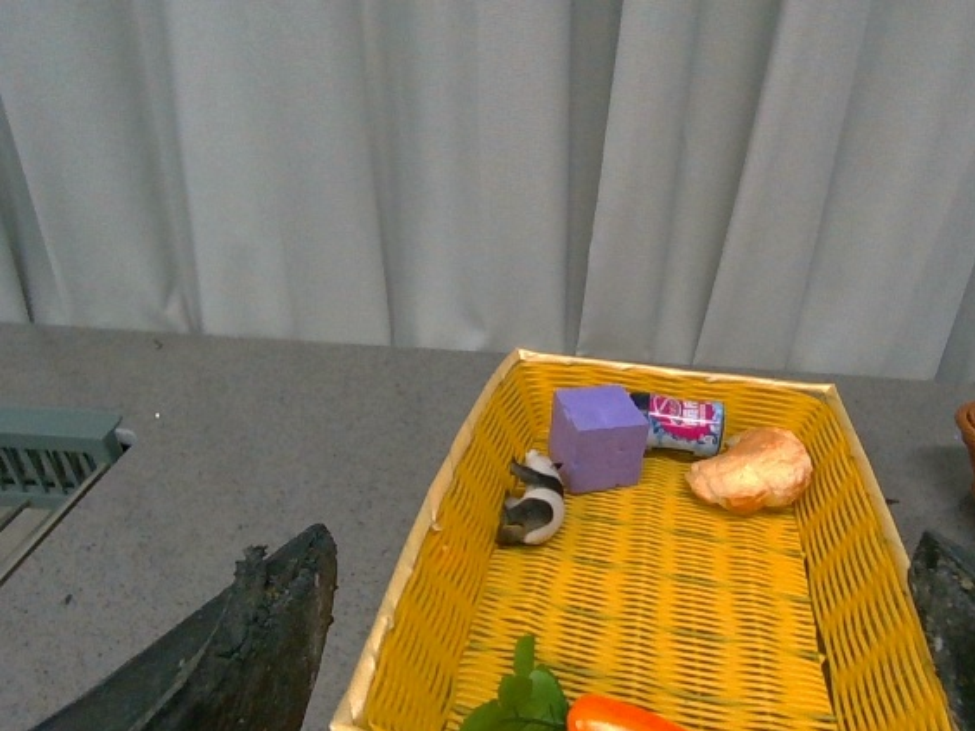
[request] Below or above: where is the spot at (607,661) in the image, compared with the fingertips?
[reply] Below.
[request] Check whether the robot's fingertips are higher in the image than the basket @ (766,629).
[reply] Yes.
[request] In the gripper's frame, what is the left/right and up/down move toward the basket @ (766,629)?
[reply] 126 millimetres right, 263 millimetres down.
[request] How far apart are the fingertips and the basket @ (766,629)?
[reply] 373 millimetres.
